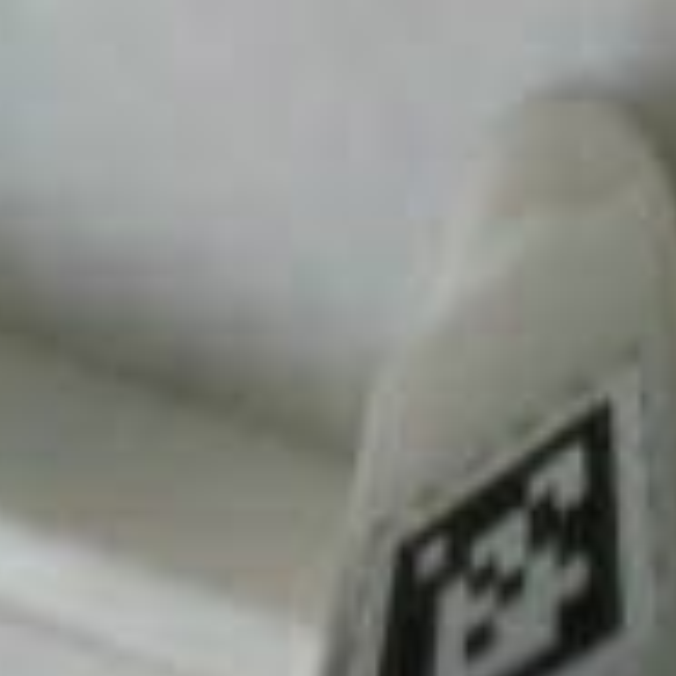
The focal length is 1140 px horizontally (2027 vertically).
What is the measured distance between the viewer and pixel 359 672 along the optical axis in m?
0.089

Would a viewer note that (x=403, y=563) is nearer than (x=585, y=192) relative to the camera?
Yes

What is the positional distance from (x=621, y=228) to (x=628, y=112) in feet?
0.117

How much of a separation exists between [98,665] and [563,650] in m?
0.075

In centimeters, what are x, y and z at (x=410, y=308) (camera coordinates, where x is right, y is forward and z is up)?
(0.9, 14.9, 0.2)

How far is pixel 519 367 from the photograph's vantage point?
10.3cm

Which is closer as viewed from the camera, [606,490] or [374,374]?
[606,490]

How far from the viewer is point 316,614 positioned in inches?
5.31

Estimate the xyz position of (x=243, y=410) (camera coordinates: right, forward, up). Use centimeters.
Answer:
(-1.2, 15.6, -0.5)

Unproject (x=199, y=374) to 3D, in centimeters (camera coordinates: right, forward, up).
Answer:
(-1.8, 15.6, -0.3)

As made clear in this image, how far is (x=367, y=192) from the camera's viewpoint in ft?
0.484

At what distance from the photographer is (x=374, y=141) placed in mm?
146

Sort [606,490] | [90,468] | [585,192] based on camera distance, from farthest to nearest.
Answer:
[90,468]
[585,192]
[606,490]

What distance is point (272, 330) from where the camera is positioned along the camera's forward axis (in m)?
0.153

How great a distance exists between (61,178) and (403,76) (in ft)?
0.144

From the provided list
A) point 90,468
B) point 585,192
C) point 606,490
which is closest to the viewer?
point 606,490

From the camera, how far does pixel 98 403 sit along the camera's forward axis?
0.153 meters

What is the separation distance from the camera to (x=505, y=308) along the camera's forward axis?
0.364 feet

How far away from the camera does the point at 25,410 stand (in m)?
0.149

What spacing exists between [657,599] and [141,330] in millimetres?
95

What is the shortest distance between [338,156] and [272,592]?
0.106 feet
